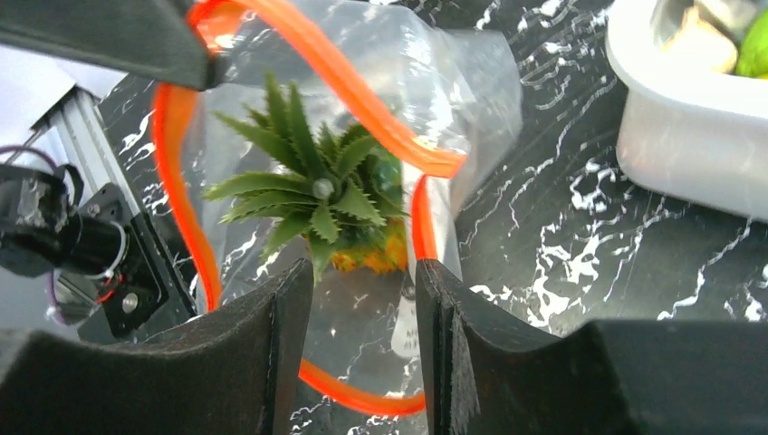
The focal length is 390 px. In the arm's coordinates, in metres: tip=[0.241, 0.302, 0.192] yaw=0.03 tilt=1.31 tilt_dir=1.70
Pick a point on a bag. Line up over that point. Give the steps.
Bag: pixel (321, 156)
Spot straight below the gripper: (446, 331)
Error right in the image ≈ -0.017 m
Error up in the image ≈ 0.048 m
Image right, in the arm's axes = (cos(yaw), sin(yaw)) = (cos(0.03), sin(0.03)) = (1.000, 0.030)
Image up, in the arm's axes = (-sin(yaw), cos(yaw)) = (-0.030, 1.000)
Move = error right · image right + error up · image up = -0.017 · (1.000, 0.030) + 0.048 · (-0.030, 1.000) = (-0.018, 0.047) m
Goal = tip + move = (0.241, 0.302) + (-0.018, 0.047) = (0.223, 0.349) m
Length of the move = √((-0.018)² + 0.047²) = 0.050 m
Already lined up (within 0.02 m)? 0.050 ≥ 0.02, so no
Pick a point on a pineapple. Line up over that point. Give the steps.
Pineapple: pixel (334, 198)
Spot straight below the gripper: (446, 331)
Error right in the image ≈ -0.016 m
Error up in the image ≈ 0.033 m
Image right, in the arm's axes = (cos(yaw), sin(yaw)) = (cos(0.03), sin(0.03)) = (1.000, 0.030)
Image up, in the arm's axes = (-sin(yaw), cos(yaw)) = (-0.030, 1.000)
Move = error right · image right + error up · image up = -0.016 · (1.000, 0.030) + 0.033 · (-0.030, 1.000) = (-0.017, 0.033) m
Goal = tip + move = (0.241, 0.302) + (-0.017, 0.033) = (0.224, 0.335) m
Length of the move = √((-0.017)² + 0.033²) = 0.037 m
Already lined up (within 0.02 m)? 0.037 ≥ 0.02, so no
